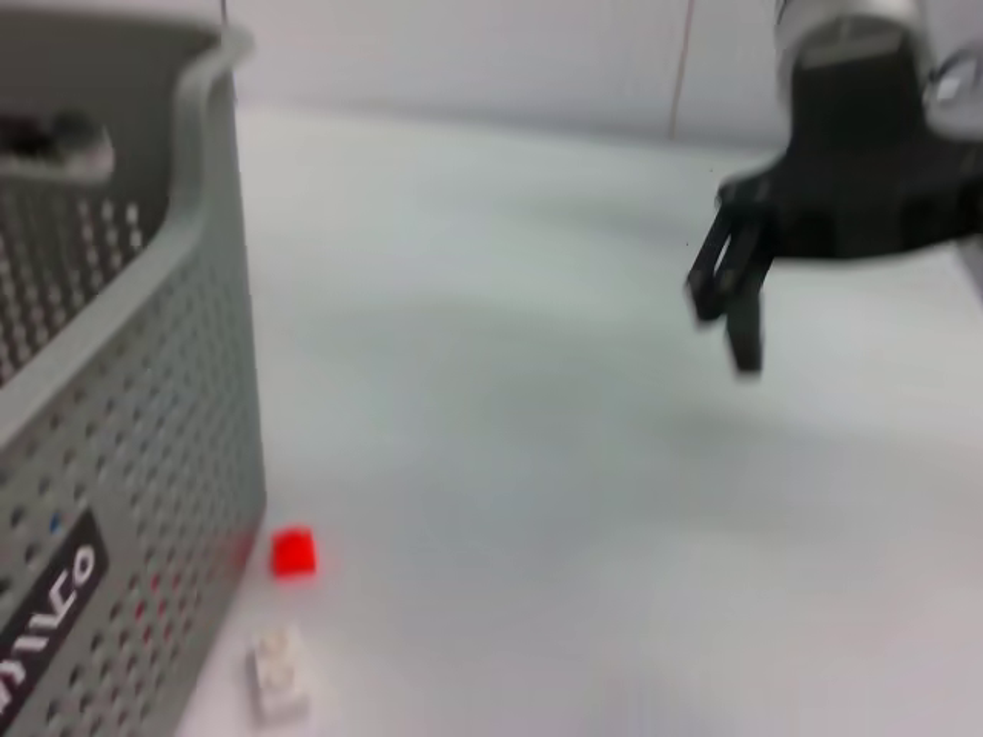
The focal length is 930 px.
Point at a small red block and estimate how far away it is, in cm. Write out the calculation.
Pixel: (295, 551)
Edge pixels: (290, 529), (295, 575)
Size in pixels = √((295 - 290)² + (575 - 529)²) = 46 px
Real size ≈ 1.8 cm
Distance from the camera = focal length · real size / size in pixels = 930 · 1.8 / 46 = 36.4 cm
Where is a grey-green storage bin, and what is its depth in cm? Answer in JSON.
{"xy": [134, 498], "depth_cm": 25.1}
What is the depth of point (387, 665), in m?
0.33
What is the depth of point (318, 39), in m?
0.80
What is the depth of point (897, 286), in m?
0.59
